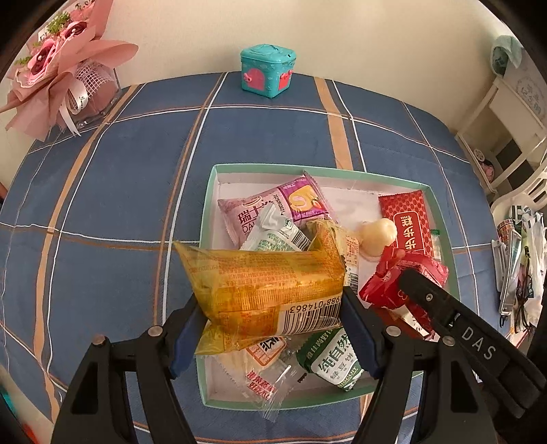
### I want to know how far pixel (182,368) is from the camera.
Options: 0.13 metres | 0.03 metres | 0.06 metres | 0.02 metres
0.06 metres

### Depth of pixel (356,115) minus depth of pixel (242,343)?
Options: 0.31 metres | 0.14 metres | 0.21 metres
0.21 metres

### Who's closer to the camera, pixel (338,304) or pixel (239,166)?
Options: pixel (338,304) | pixel (239,166)
pixel (338,304)

### How much is the distance from pixel (242,343) to pixel (308,208)?
Options: 0.25 metres | 0.13 metres
0.13 metres

### For this image, determine the depth of pixel (308,208).
Options: 0.19 metres | 0.29 metres
0.19 metres

### Find the distance between pixel (143,218) and the camera.
Options: 0.21 metres | 0.36 metres
0.21 metres

### how far away is pixel (239,166) from pixel (182,368)
Options: 0.53 metres | 0.87 metres | 0.32 metres | 0.19 metres
0.19 metres

### What is the distance between pixel (143,218) and pixel (356,115), measured point to point?
Options: 0.37 metres | 0.26 metres
0.37 metres

